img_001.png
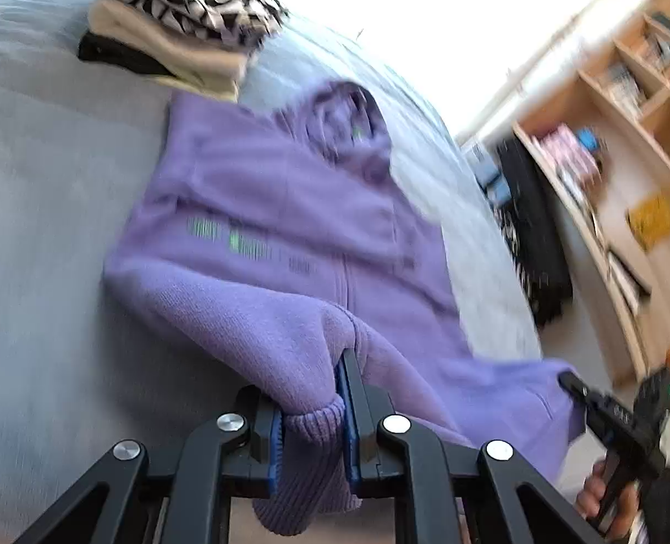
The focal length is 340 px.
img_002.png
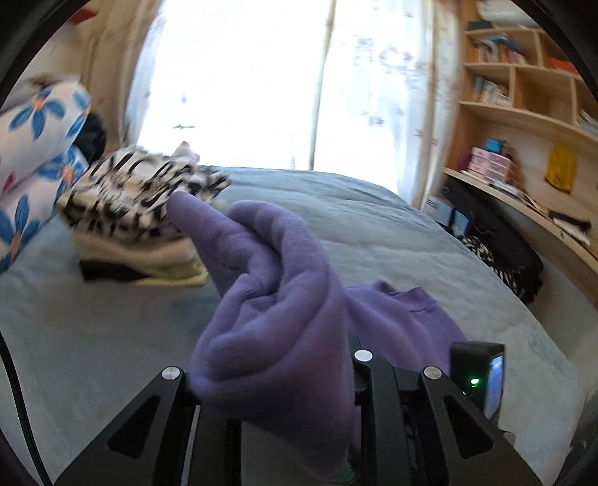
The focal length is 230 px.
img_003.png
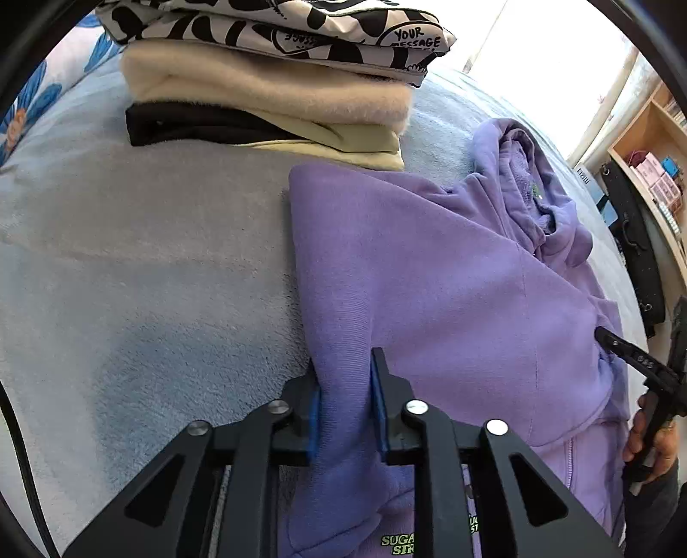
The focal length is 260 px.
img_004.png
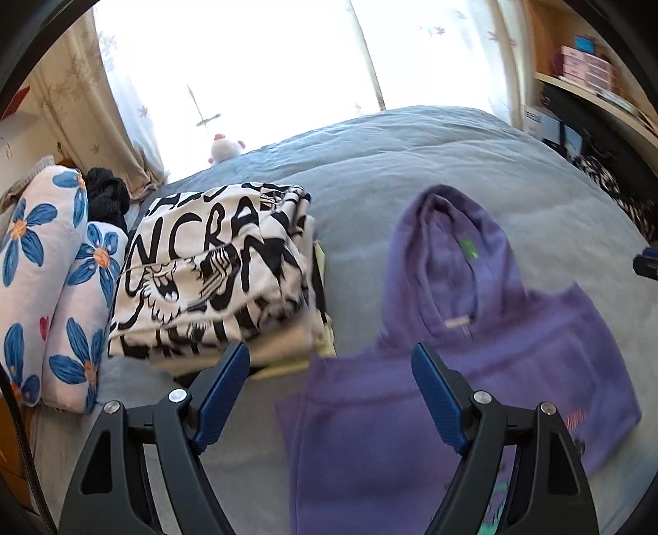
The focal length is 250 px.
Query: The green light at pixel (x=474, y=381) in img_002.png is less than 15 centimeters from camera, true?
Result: Yes
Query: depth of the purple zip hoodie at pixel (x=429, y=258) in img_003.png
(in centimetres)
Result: Depth: 14.2 centimeters.
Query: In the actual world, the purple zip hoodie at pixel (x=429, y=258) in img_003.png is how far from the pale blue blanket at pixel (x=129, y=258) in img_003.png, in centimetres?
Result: 17.2 centimeters or so.
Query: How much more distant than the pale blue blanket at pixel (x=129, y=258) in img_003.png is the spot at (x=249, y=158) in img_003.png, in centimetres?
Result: It's 6.2 centimeters deeper.
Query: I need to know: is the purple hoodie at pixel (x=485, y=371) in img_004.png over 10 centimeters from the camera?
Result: Yes
